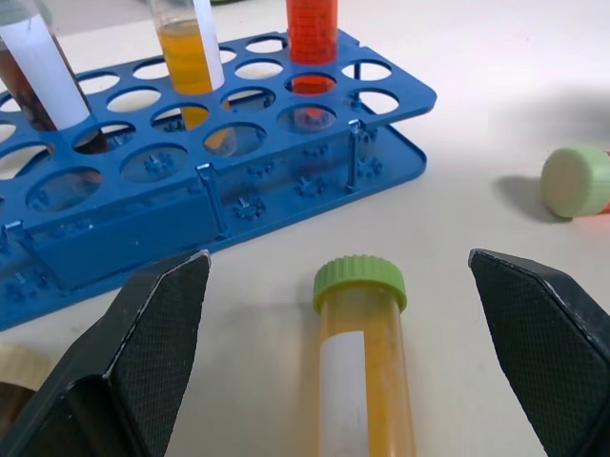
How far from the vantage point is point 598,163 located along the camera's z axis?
0.558ft

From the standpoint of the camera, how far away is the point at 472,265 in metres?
0.101

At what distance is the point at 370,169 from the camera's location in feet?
0.713

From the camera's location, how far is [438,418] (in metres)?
0.127

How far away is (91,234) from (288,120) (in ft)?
0.340

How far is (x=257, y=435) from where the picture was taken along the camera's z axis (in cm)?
12.7

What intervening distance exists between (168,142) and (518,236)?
17.1 centimetres

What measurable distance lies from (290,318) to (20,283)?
0.124 metres

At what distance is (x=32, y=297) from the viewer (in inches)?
6.52

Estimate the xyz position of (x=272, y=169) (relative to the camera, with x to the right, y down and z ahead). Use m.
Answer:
(-0.018, -0.035, 0.222)

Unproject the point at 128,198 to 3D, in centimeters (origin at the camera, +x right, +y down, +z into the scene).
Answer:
(-6.7, -1.2, 14.6)

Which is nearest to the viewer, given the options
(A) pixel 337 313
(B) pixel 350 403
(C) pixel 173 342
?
(C) pixel 173 342

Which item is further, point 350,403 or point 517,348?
point 350,403

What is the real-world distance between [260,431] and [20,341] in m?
0.109

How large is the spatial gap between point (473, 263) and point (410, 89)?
0.415ft

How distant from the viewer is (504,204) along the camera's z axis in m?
0.198

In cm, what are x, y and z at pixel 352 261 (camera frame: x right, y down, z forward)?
(1.8, 1.1, 13.7)

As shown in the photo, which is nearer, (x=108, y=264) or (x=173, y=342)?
(x=173, y=342)

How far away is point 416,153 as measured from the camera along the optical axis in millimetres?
227

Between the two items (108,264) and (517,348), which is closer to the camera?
(517,348)

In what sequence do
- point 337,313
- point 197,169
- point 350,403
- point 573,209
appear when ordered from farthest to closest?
point 573,209
point 197,169
point 337,313
point 350,403

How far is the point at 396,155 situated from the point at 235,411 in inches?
6.48

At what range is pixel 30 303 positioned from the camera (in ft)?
0.537
